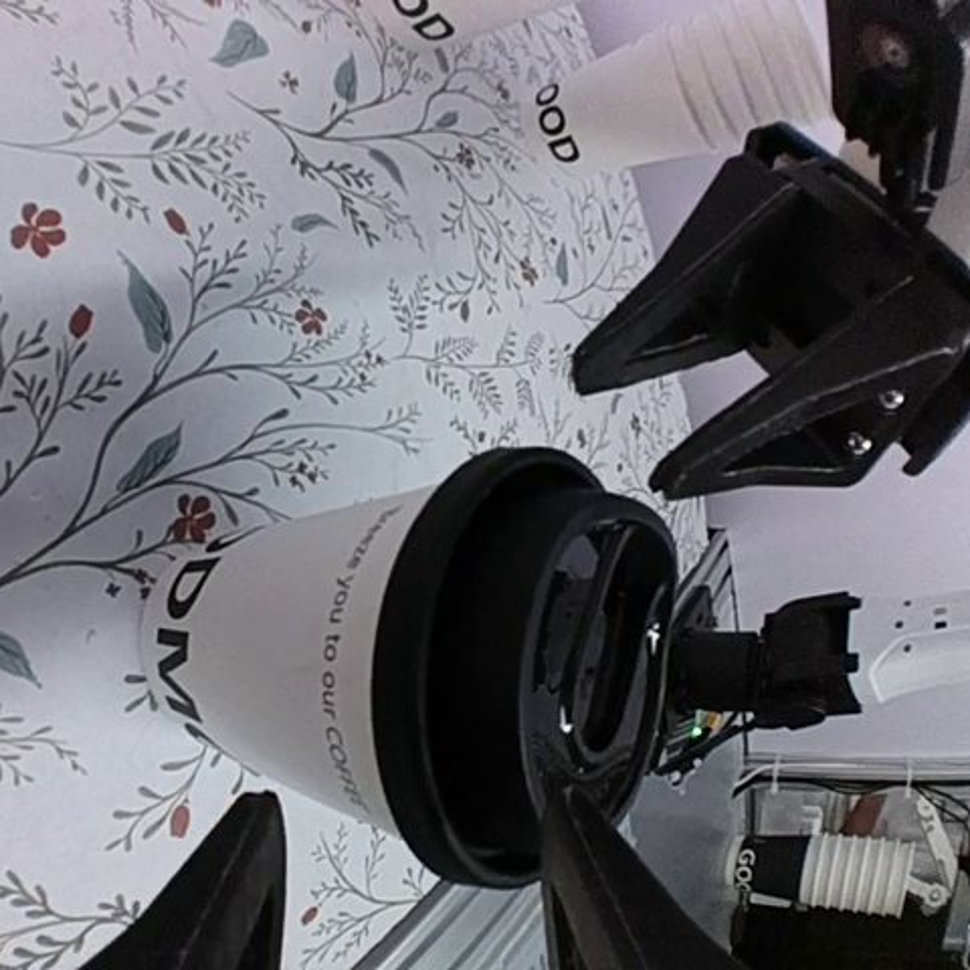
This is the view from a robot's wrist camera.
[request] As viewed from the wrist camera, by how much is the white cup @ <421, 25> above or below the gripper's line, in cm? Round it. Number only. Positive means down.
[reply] -16
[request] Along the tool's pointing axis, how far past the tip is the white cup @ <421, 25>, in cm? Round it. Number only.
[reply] 29
